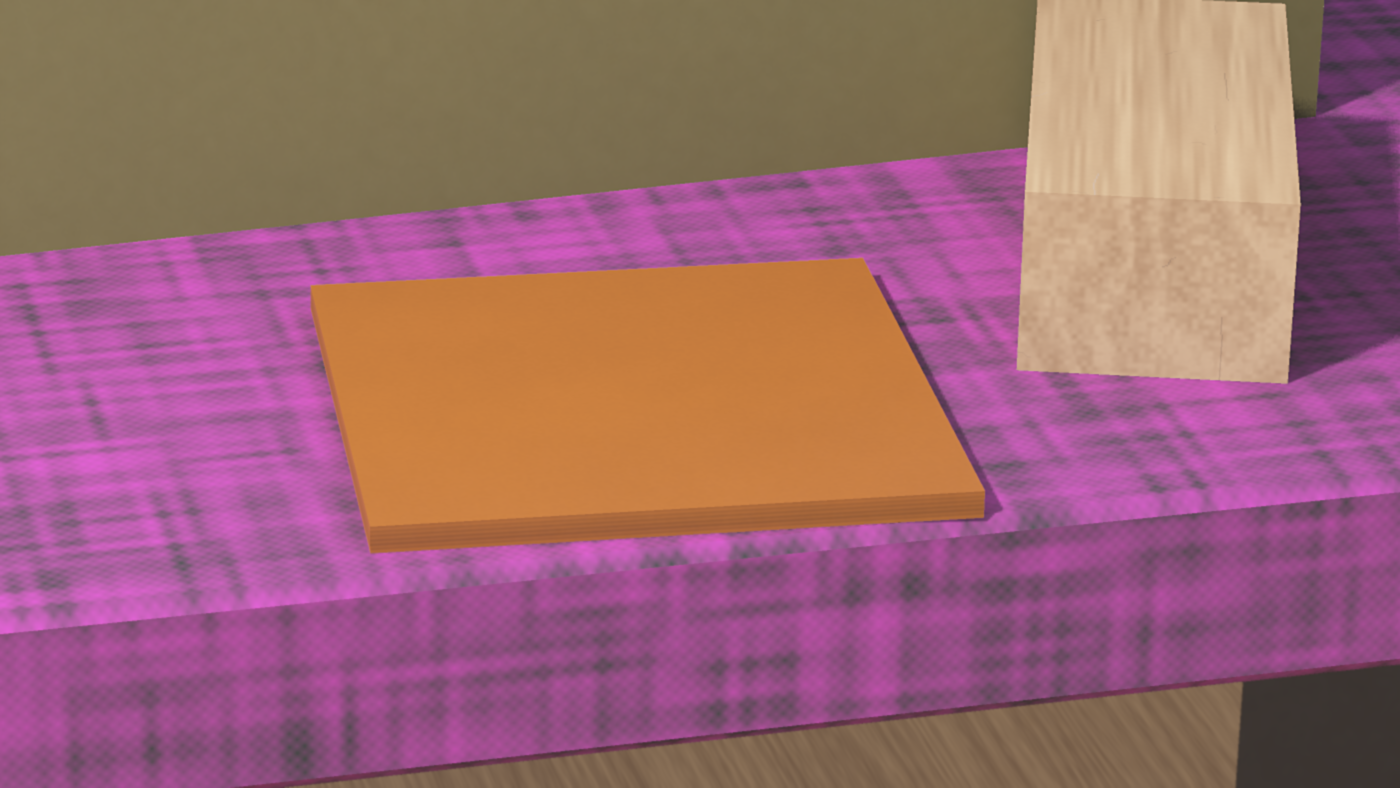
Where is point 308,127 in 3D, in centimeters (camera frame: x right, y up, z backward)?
(-6.0, 4.1, -73.6)

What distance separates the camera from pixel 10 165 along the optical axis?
2.372ft

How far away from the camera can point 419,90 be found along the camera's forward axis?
0.739m

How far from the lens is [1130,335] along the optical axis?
2.269ft

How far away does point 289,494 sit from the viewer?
2.142 feet

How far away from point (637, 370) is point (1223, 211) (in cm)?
8.6

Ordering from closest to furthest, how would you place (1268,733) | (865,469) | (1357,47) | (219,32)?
(865,469) < (219,32) < (1357,47) < (1268,733)

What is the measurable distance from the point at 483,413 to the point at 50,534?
0.213 ft

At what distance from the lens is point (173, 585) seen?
627mm

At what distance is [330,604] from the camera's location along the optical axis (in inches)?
24.74

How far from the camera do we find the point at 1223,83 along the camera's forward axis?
0.726 metres

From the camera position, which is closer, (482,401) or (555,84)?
(482,401)

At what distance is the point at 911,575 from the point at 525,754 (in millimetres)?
57

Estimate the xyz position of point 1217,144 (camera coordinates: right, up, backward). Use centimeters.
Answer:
(7.5, 3.6, -70.2)

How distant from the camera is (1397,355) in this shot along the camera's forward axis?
0.702 m

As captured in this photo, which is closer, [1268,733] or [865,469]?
[865,469]

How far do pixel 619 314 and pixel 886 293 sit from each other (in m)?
0.044

